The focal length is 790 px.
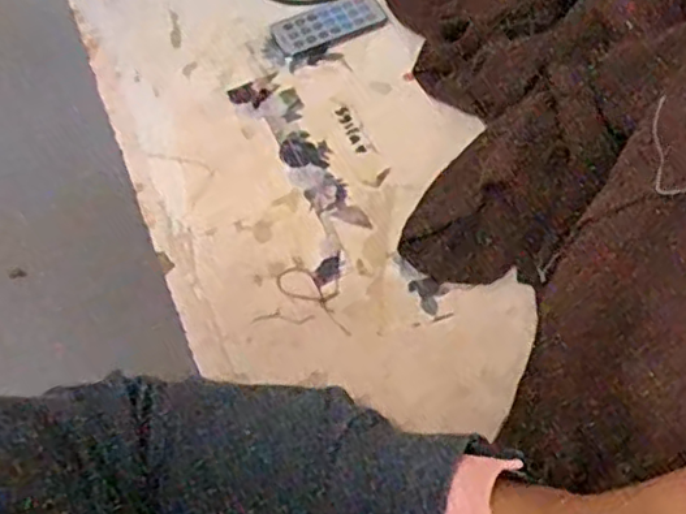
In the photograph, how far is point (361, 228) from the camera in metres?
0.508

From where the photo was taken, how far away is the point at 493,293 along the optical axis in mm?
472

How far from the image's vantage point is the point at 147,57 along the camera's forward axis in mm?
602

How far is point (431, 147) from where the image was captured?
20.45 inches

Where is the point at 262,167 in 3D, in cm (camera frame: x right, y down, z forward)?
(-5.4, -6.2, 54.9)

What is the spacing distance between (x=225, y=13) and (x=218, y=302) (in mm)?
248

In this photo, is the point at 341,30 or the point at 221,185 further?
the point at 341,30

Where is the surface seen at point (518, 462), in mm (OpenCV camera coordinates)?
(74, 86, 332)

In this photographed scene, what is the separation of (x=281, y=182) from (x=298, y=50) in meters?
0.121

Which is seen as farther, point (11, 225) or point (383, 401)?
point (11, 225)

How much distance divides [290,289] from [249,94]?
0.166 metres

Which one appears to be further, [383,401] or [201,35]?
[201,35]

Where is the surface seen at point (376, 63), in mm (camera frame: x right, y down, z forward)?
(25, -145, 582)

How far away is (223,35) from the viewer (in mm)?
603

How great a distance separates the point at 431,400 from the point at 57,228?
280 mm

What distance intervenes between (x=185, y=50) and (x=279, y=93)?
0.080 meters

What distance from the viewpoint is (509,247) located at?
18.45 inches

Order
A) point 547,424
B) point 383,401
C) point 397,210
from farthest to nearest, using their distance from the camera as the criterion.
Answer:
point 397,210
point 383,401
point 547,424

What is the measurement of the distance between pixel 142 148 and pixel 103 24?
0.437 feet

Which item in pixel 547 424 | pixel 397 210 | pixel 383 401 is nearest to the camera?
pixel 547 424

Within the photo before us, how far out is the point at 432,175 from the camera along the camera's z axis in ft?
1.664

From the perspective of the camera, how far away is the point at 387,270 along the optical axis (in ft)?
1.604

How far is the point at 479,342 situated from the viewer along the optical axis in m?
0.458
